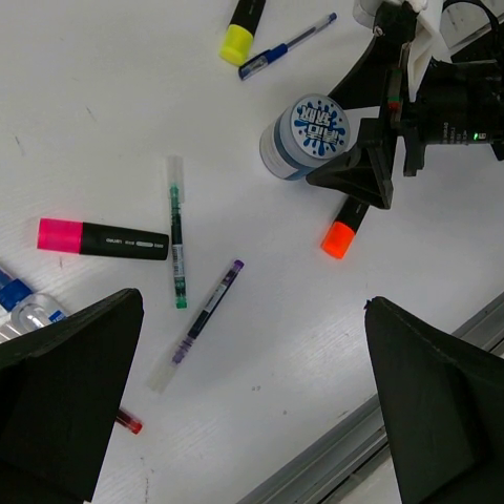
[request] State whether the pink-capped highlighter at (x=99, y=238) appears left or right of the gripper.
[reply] left
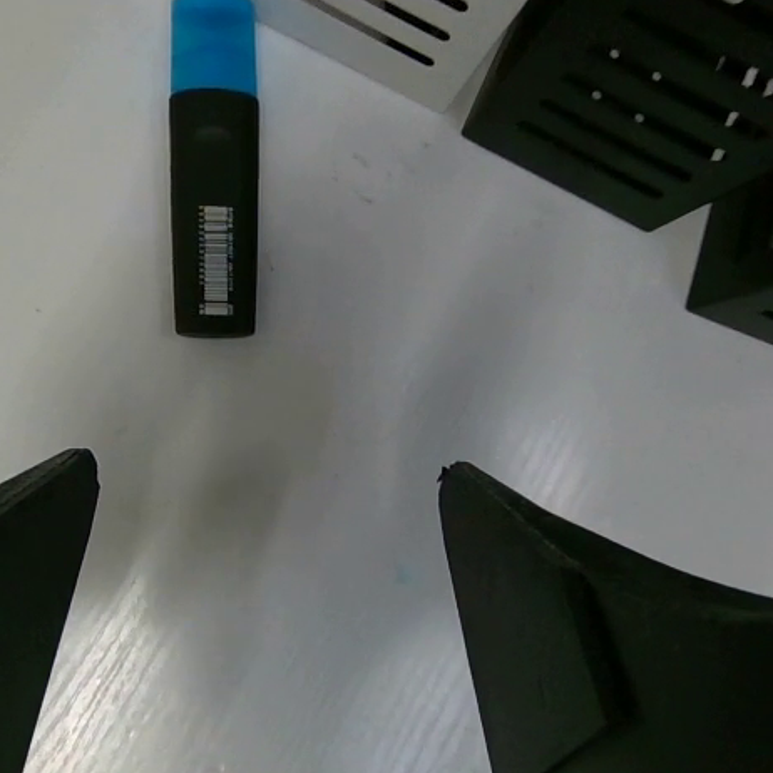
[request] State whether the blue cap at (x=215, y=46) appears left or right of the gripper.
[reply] left
